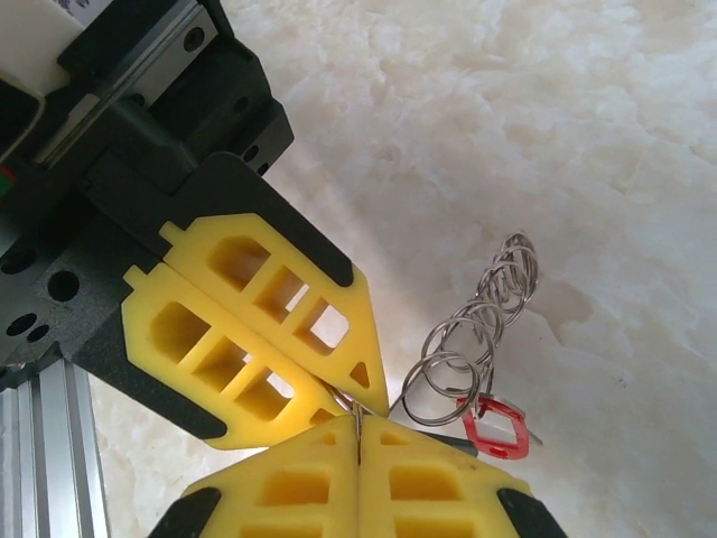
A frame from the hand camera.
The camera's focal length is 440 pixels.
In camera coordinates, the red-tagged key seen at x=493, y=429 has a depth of 20 centimeters.
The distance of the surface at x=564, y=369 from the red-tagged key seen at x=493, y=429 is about 5 centimeters.
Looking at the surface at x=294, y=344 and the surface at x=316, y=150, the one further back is the surface at x=316, y=150.
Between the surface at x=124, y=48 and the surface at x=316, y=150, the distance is 25 centimeters.
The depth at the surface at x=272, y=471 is 7 centimeters.
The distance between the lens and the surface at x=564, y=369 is 21 centimeters.
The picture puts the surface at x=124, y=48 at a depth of 9 centimeters.
